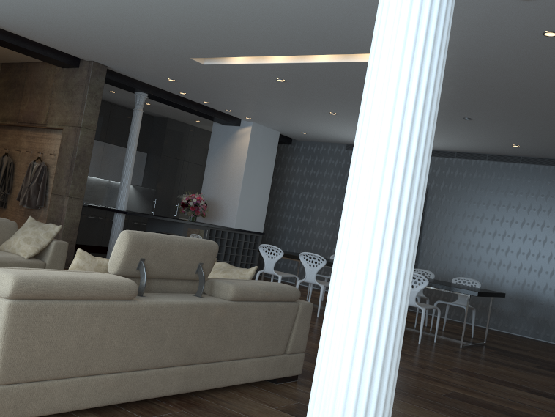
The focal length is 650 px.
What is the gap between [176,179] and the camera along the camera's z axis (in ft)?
46.1

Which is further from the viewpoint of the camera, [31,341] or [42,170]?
[42,170]

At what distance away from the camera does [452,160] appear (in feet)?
39.2

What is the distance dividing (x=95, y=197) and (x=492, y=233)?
775cm

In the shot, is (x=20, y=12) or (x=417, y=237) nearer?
(x=417, y=237)

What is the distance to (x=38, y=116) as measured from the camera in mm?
9755

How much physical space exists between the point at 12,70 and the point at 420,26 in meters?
10.2

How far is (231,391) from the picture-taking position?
4201mm

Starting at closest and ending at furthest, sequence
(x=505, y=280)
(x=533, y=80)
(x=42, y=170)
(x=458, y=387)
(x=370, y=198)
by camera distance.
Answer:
(x=370, y=198) < (x=458, y=387) < (x=533, y=80) < (x=42, y=170) < (x=505, y=280)

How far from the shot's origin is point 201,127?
47.4 ft

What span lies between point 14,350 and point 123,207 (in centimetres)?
783

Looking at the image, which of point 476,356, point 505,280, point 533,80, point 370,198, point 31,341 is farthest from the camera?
point 505,280

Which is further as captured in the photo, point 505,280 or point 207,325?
point 505,280

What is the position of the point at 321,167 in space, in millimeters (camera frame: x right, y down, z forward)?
(914, -851, 13497)

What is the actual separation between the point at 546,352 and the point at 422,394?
492 cm

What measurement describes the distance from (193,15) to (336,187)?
7391 mm

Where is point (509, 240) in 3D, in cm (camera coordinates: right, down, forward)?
(394, 54, 1123)

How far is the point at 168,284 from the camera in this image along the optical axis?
12.9 ft

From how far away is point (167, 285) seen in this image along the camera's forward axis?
3.94 metres

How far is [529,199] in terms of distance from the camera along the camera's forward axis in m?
11.1

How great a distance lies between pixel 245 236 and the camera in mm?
12856

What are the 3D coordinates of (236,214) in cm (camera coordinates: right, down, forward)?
(-79, 11, 1230)

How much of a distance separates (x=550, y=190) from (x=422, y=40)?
1046 cm
